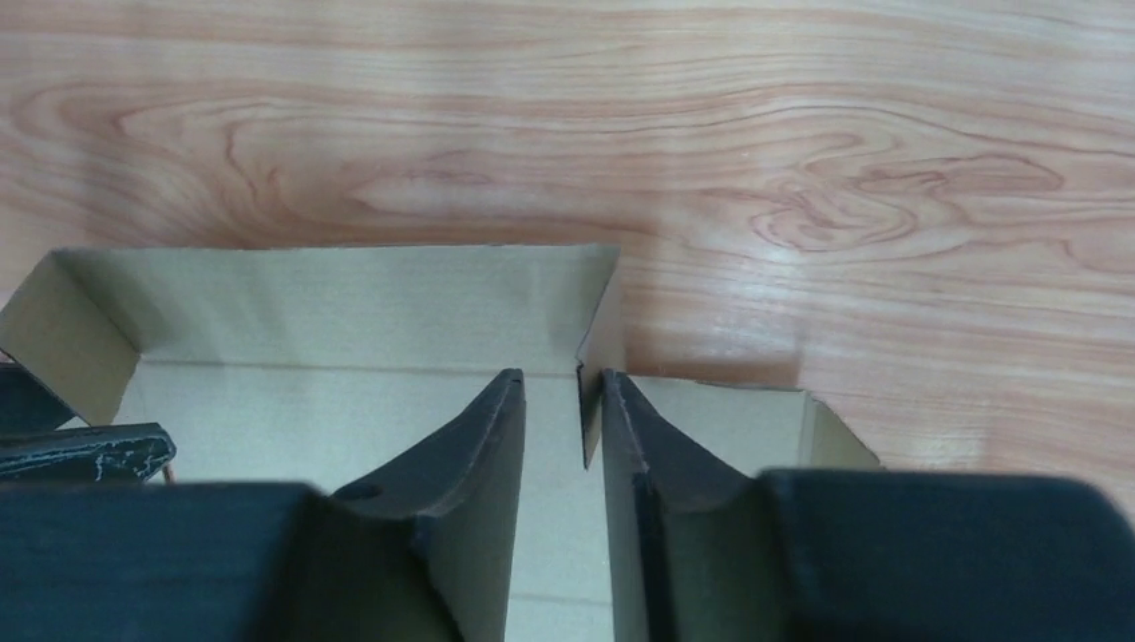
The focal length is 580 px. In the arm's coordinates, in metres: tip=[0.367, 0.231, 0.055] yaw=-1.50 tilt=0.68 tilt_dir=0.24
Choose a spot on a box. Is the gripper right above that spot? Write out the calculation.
Box: at (301, 355)
Where the gripper would land: (559, 351)
Gap right in the picture ≈ -0.088 m
Gap up in the picture ≈ -0.004 m
Picture right, in the arm's axes = (cos(yaw), sin(yaw)) = (cos(-1.50), sin(-1.50)) = (0.071, -0.997)
Picture up, in the arm's axes = (-sin(yaw), cos(yaw)) = (0.997, 0.071)
Move = gap right × picture right + gap up × picture up = -0.088 × (0.071, -0.997) + (-0.004) × (0.997, 0.071) = (-0.010, 0.087) m
Target = tip + move = (0.367, 0.231) + (-0.010, 0.087) = (0.357, 0.318) m
Length of the move = √((-0.010)² + 0.087²) = 0.088 m
Lined up (within 0.02 m)? 0.088 ≥ 0.02, so no
